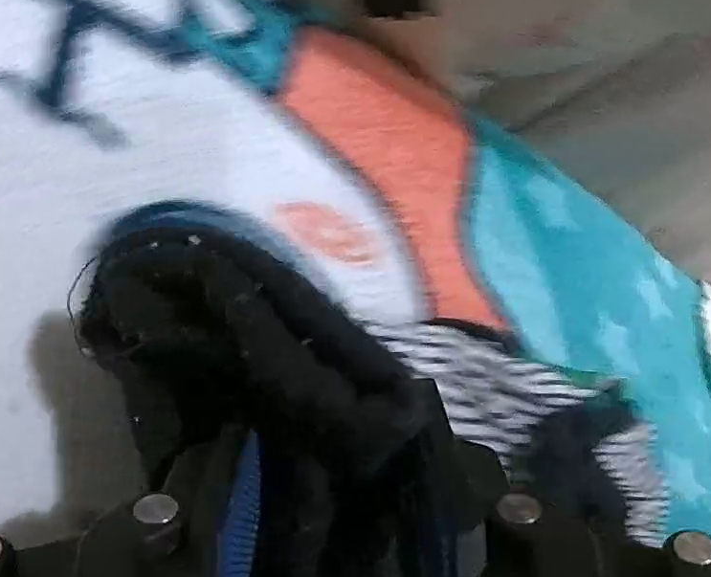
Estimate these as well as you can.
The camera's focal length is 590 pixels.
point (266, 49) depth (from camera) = 26.5 centimeters.
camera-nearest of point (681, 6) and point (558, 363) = Point (681, 6).
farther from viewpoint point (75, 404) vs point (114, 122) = Point (114, 122).
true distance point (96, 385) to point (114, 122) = 9.8 centimeters.
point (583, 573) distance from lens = 6.7 centimeters.
